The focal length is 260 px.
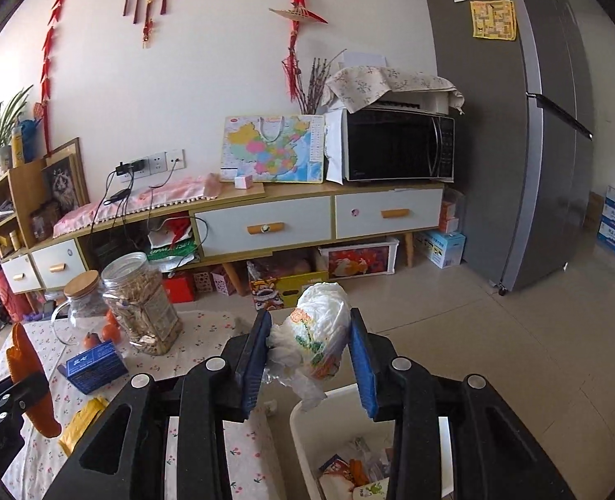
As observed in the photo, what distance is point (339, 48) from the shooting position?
2.847ft

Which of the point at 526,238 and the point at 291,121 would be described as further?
the point at 291,121

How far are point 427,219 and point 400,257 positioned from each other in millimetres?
235

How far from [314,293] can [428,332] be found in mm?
797

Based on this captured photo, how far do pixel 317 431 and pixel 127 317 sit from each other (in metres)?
0.364

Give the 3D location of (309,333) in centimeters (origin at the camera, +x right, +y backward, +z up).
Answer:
(0.1, -10.5, -3.5)

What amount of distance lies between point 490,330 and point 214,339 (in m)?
0.881

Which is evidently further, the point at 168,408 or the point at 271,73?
the point at 271,73

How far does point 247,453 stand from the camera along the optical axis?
21.7 cm

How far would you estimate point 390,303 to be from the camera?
91.6 cm

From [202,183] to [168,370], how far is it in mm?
693

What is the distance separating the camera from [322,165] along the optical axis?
95.9 cm

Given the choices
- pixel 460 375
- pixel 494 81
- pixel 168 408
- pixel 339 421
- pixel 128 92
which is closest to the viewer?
pixel 168 408

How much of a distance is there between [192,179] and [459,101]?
1.054 metres

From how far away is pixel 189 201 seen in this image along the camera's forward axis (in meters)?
0.797

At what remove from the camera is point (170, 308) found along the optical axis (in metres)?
0.375

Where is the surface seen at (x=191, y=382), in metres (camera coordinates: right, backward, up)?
(-0.035, -0.064, -0.040)

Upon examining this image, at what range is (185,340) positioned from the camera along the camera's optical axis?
0.376 meters

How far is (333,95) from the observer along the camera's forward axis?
2.495 feet

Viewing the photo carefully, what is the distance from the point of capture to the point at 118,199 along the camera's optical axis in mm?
787

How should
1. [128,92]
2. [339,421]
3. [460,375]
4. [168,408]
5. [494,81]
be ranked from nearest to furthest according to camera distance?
[168,408] → [339,421] → [460,375] → [494,81] → [128,92]

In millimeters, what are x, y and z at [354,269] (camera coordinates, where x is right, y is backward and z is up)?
(197, -1063, -82)
